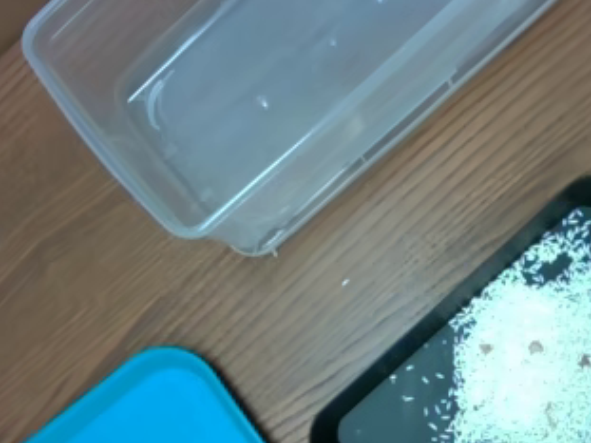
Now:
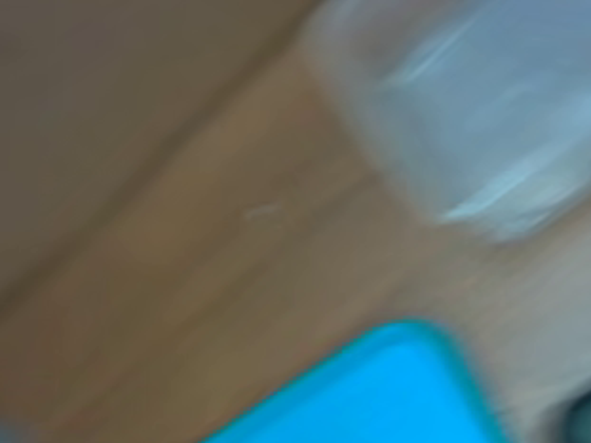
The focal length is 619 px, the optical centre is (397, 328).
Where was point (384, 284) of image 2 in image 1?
[136, 308]
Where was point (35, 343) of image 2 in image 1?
out of view
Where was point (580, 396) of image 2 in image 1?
[346, 399]
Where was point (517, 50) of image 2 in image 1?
[252, 62]
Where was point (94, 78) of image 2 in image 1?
out of view
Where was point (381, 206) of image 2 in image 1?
[124, 225]
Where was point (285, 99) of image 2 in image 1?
[3, 113]
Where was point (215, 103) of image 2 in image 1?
out of view
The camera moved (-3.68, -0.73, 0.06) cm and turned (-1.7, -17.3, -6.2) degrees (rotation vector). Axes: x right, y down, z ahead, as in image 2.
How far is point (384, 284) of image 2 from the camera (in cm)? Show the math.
Same point in image 1: (136, 308)
Lens distortion: small
With the camera's turn undone = (136, 308) rotated by (1.7, 17.3, 6.2) degrees = (340, 275)
Disparity in x = 340 - 384 = -44 px
Pixels from centre = 340 - 397 = -57 px
Depth = (focal length × move right - pixels from centre × move ahead) / disparity = (619 × (-3.68) - (-57) × 0.06) / (-44) = (-2277.92 - (-3.42)) / (-44) = -2274.5 / (-44) = 51.7 cm
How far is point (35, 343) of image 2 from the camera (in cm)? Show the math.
Same point in image 1: out of view, so can't triangulate
Estimated depth ≈ 67.6 cm
